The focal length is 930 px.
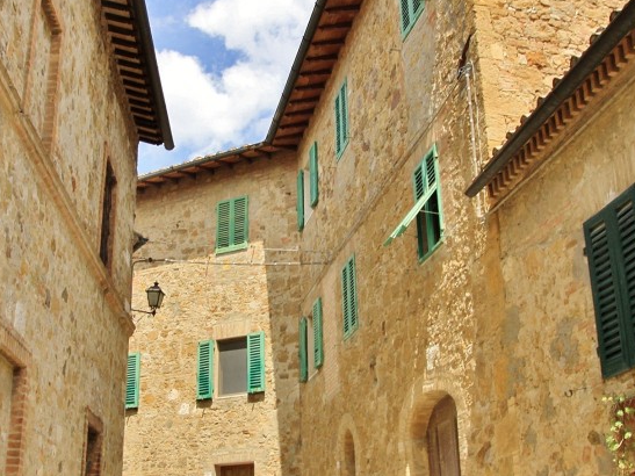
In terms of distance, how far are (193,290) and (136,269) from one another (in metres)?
1.65

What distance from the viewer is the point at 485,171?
8.55m

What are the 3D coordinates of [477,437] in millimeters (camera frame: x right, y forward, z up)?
(1518, 8932, -1891)

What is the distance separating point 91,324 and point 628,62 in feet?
22.6

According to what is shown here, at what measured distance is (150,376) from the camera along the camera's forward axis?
61.5 ft

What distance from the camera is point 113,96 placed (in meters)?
12.4

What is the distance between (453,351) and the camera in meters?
9.62

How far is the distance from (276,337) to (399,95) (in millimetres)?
7369

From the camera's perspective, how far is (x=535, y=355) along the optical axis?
25.8 ft

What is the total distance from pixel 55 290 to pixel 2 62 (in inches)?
108

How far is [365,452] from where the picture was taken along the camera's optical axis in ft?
41.3

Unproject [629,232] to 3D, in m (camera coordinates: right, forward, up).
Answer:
(2.20, 6.64, 0.04)

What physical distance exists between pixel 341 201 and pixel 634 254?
8228 mm

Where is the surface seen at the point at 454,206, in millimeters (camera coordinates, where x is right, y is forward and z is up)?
(1424, 9741, 334)

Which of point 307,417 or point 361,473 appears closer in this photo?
point 361,473

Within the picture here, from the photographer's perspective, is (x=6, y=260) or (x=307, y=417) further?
(x=307, y=417)

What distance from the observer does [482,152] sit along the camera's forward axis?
9162mm

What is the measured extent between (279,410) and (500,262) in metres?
9.69

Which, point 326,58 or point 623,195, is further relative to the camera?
point 326,58

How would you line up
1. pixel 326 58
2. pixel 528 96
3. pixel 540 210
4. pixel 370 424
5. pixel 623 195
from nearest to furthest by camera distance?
pixel 623 195 → pixel 540 210 → pixel 528 96 → pixel 370 424 → pixel 326 58

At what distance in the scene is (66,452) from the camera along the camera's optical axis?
9.61 metres

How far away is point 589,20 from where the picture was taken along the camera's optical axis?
10.2m

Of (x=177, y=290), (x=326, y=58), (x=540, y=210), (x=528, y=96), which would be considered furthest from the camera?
(x=177, y=290)
